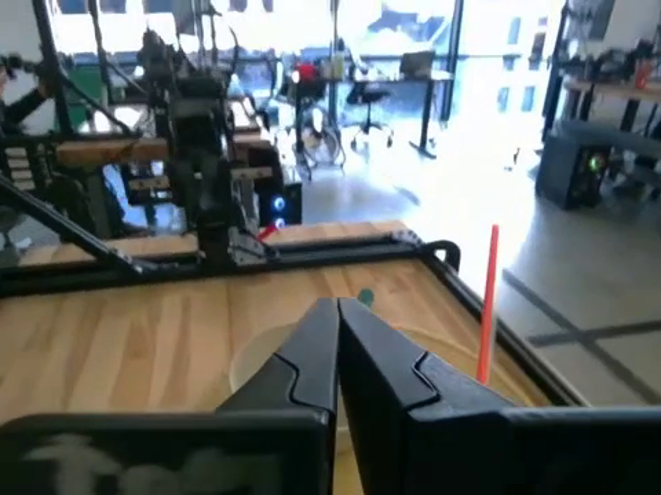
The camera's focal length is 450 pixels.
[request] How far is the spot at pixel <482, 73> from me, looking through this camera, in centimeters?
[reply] 483.1 centimeters
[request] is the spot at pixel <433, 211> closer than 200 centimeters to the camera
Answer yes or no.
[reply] No
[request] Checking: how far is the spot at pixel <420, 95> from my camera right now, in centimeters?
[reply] 504.3 centimeters
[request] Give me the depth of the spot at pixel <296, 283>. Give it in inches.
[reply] 29.4 inches
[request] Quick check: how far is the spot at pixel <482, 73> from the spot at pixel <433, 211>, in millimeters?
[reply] 2184 millimeters
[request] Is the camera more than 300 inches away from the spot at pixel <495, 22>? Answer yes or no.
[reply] No
